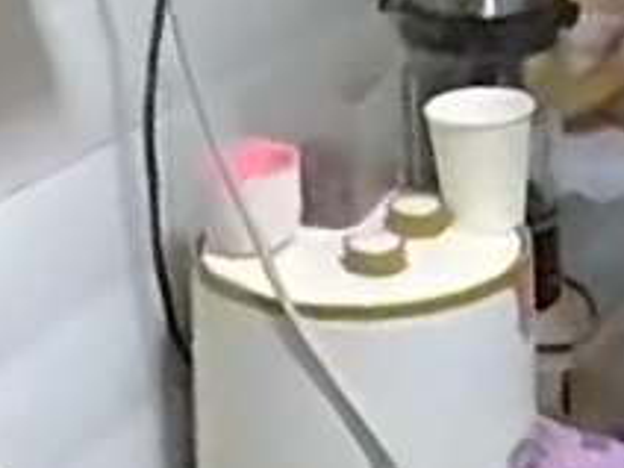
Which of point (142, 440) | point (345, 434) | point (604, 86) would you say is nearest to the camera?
point (345, 434)

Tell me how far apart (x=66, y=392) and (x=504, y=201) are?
0.34m

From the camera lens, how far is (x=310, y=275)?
109.9 centimetres

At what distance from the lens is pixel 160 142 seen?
3.924ft

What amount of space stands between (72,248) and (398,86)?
0.37m

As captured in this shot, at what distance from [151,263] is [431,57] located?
33.0cm

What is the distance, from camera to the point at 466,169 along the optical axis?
1.14 metres

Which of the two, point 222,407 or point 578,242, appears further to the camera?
point 578,242

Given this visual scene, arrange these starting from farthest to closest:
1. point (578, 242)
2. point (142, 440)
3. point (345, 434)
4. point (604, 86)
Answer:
point (604, 86), point (578, 242), point (142, 440), point (345, 434)

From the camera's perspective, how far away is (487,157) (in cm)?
111.4

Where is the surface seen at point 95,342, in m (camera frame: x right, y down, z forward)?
(-0.152, 0.077, 1.167)

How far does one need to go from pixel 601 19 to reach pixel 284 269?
1124 mm

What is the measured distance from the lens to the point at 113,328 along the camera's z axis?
3.823 ft

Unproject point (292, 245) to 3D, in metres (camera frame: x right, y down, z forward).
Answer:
(-0.013, 0.008, 1.114)

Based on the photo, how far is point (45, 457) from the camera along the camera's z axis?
117.7cm

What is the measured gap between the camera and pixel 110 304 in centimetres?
115.8

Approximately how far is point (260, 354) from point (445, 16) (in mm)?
399

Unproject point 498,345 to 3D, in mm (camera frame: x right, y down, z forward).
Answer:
(128, 76, 1112)

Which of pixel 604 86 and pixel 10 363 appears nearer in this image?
pixel 10 363

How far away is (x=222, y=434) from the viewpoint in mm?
1151

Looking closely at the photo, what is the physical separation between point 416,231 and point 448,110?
10.8 cm

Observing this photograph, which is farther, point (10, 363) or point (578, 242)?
point (578, 242)

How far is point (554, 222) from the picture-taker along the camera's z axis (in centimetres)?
146.8
